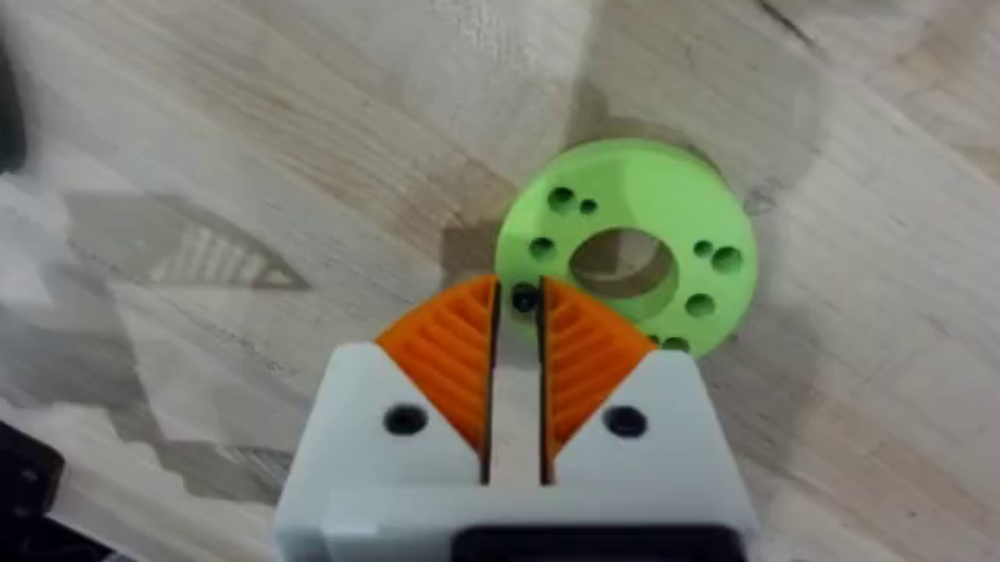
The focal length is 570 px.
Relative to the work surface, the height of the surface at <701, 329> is 0.021 metres.
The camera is 0.199 metres above the work surface.
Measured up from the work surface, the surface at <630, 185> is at 0.020 metres.
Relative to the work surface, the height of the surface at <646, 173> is 0.020 metres.
